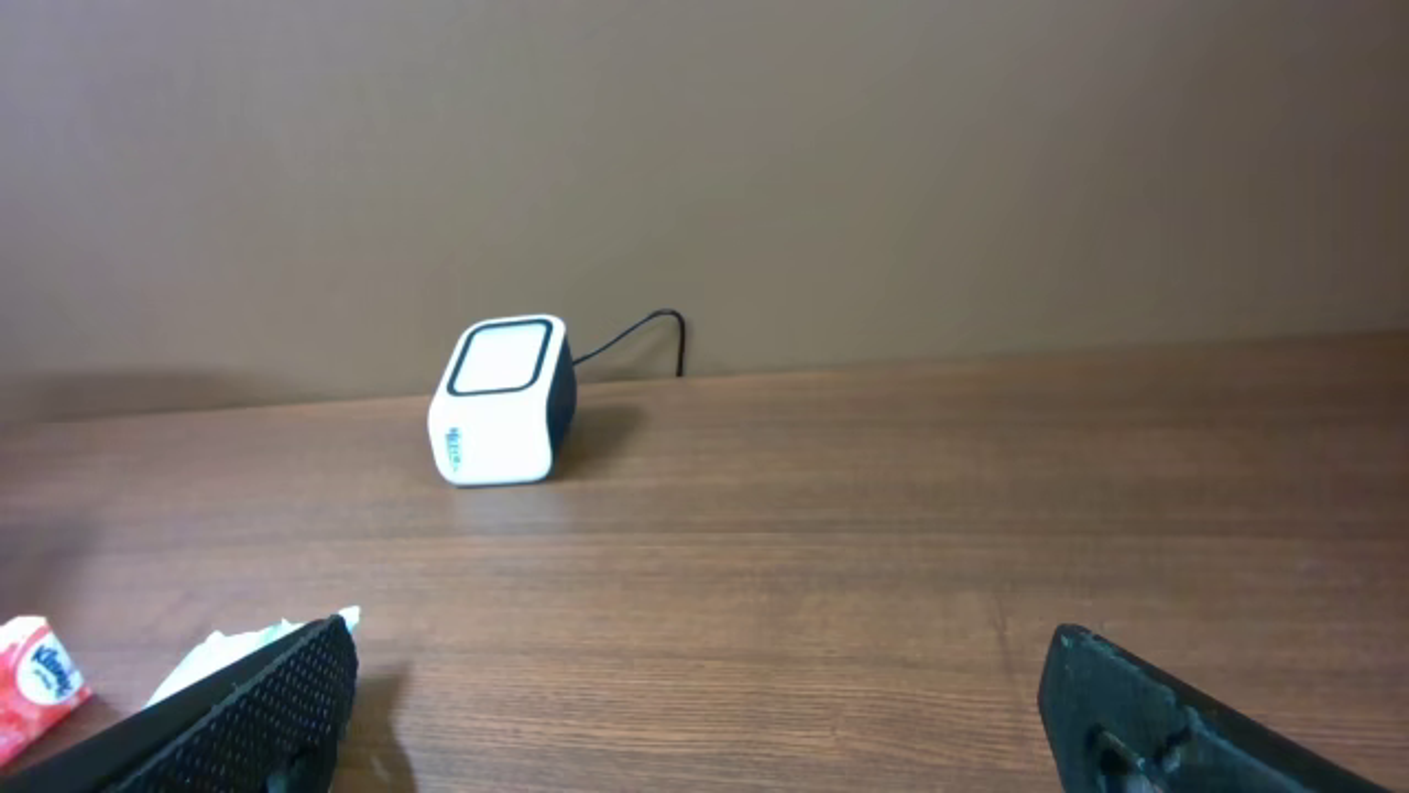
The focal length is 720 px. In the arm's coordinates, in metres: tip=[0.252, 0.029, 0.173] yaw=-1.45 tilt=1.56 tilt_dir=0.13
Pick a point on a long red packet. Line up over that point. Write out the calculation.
Long red packet: pixel (40, 679)
Going straight down, the gripper lands: below the image
Error right in the image ≈ -0.347 m
Error up in the image ≈ 0.180 m
Image right, in the arm's axes = (cos(yaw), sin(yaw)) = (cos(-1.45), sin(-1.45)) = (0.121, -0.993)
Image up, in the arm's axes = (-sin(yaw), cos(yaw)) = (0.993, 0.121)
Move = error right · image right + error up · image up = -0.347 · (0.121, -0.993) + 0.180 · (0.993, 0.121) = (0.137, 0.366) m
Target = tip + move = (0.252, 0.029) + (0.137, 0.366) = (0.389, 0.395) m
Length of the move = √(0.137² + 0.366²) = 0.391 m
Lined up to begin with (within 0.02 m)? 0.391 ≥ 0.02, so no
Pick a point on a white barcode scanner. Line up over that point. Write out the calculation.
White barcode scanner: pixel (507, 395)
Going straight down, the gripper lands: below the image
Error right in the image ≈ -0.156 m
Error up in the image ≈ 0.384 m
Image right, in the arm's axes = (cos(yaw), sin(yaw)) = (cos(-1.45), sin(-1.45)) = (0.121, -0.993)
Image up, in the arm's axes = (-sin(yaw), cos(yaw)) = (0.993, 0.121)
Move = error right · image right + error up · image up = -0.156 · (0.121, -0.993) + 0.384 · (0.993, 0.121) = (0.362, 0.201) m
Target = tip + move = (0.252, 0.029) + (0.362, 0.201) = (0.614, 0.230) m
Length of the move = √(0.362² + 0.201²) = 0.414 m
Lined up to begin with (within 0.02 m)? 0.414 ≥ 0.02, so no
